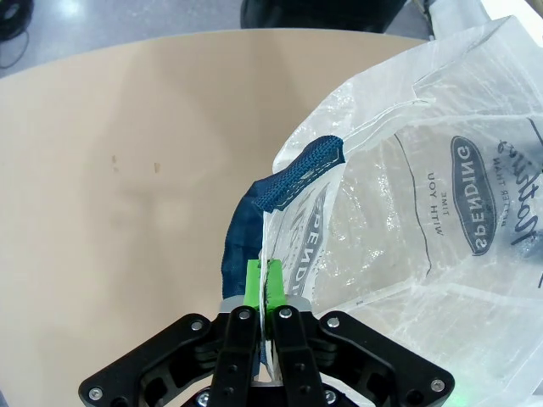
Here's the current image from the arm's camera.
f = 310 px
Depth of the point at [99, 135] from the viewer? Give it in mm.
The point at [99, 135] is at a depth of 352 mm.
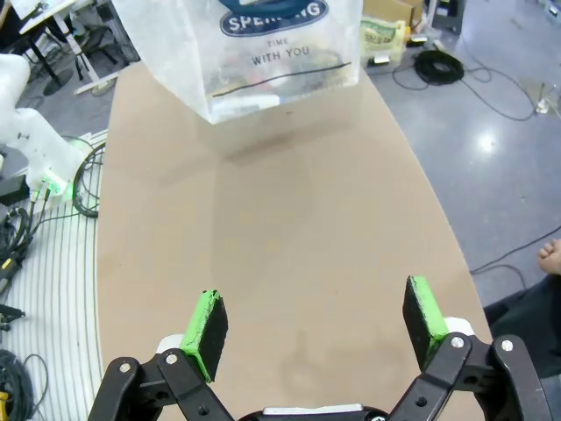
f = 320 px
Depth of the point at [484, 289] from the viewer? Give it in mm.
The point at [484, 289] is at a depth of 1113 mm.
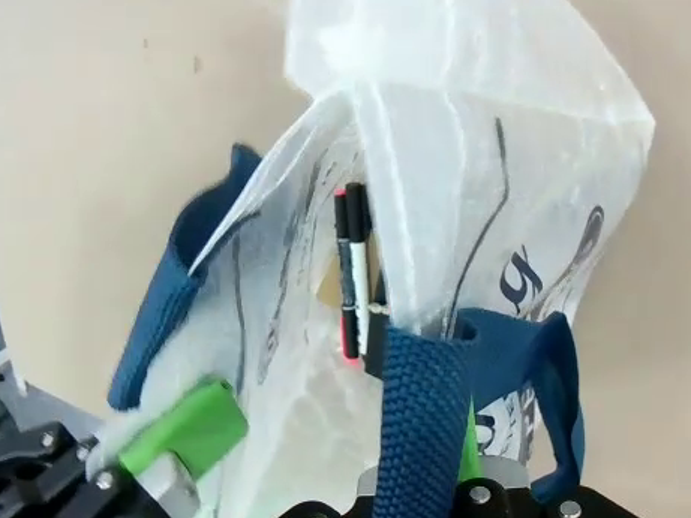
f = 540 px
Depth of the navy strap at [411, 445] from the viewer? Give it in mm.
The navy strap at [411, 445] is at a depth of 81 mm.
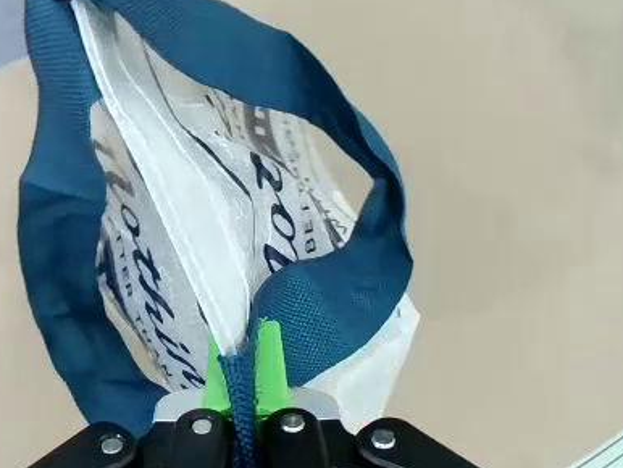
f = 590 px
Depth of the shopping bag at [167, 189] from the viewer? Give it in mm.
The shopping bag at [167, 189] is at a depth of 133 mm.
